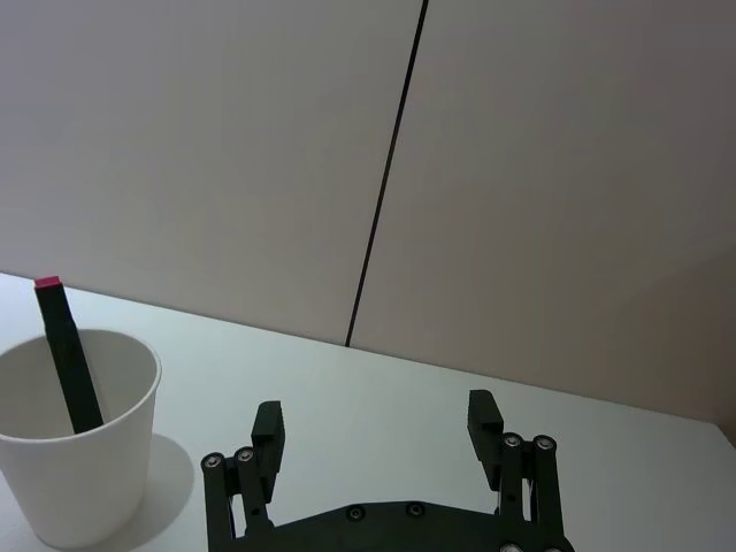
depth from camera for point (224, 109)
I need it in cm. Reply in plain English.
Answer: About 44.6 centimetres from the camera.
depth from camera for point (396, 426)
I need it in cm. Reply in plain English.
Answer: About 49.6 centimetres from the camera.
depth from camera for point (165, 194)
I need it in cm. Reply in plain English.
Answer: About 48.9 centimetres from the camera.
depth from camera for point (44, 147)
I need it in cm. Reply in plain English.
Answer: About 46.7 centimetres from the camera.
